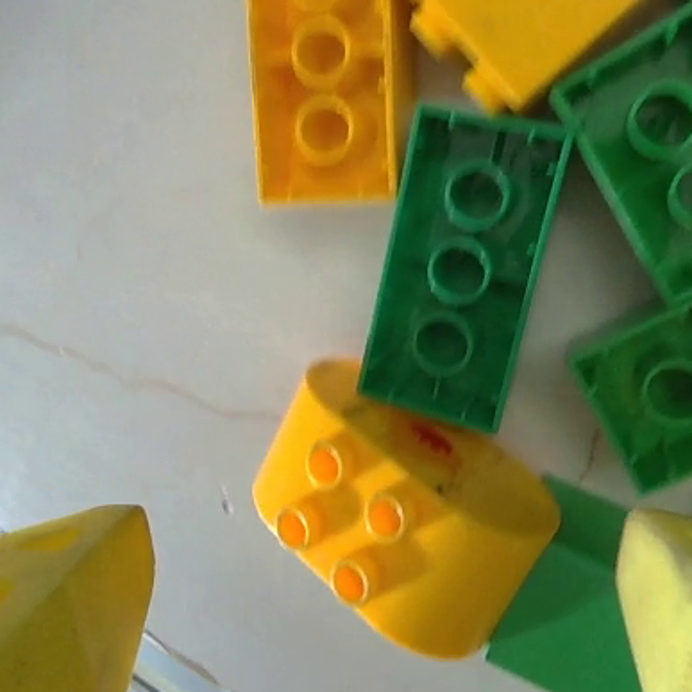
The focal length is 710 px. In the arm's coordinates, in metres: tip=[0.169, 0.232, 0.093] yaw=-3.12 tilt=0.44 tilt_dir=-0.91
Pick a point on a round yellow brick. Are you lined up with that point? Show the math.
Round yellow brick: pixel (399, 503)
Spot straight below the gripper: (458, 421)
Gap right in the image ≈ -0.007 m
Gap up in the image ≈ -0.010 m
Image right, in the arm's axes = (cos(yaw), sin(yaw)) = (cos(-3.12), sin(-3.12)) = (-1.000, -0.022)
Image up, in the arm's axes = (-sin(yaw), cos(yaw)) = (0.022, -1.000)
Move = gap right × image right + gap up × image up = -0.007 × (-1.000, -0.022) + (-0.010) × (0.022, -1.000) = (0.007, 0.010) m
Target = tip + move = (0.169, 0.232) + (0.007, 0.010) = (0.176, 0.242) m
Distance to move = √(0.007² + 0.010²) = 0.012 m
Lined up (within 0.02 m)? 0.012 < 0.02, so yes
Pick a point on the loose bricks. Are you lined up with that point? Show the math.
Loose bricks: pixel (462, 272)
Spot straight below the gripper: (458, 421)
Gap right in the image ≈ 0.000 m
Gap up in the image ≈ 0.031 m
Image right, in the arm's axes = (cos(yaw), sin(yaw)) = (cos(-3.12), sin(-3.12)) = (-1.000, -0.022)
Image up, in the arm's axes = (-sin(yaw), cos(yaw)) = (0.022, -1.000)
Move = gap right × image right + gap up × image up = 0.000 × (-1.000, -0.022) + 0.031 × (0.022, -1.000) = (0.001, -0.031) m
Target = tip + move = (0.169, 0.232) + (0.001, -0.031) = (0.170, 0.201) m
Distance to move = √(0.001² + (-0.031)²) = 0.031 m
Lined up (within 0.02 m)? 0.031 ≥ 0.02, so no
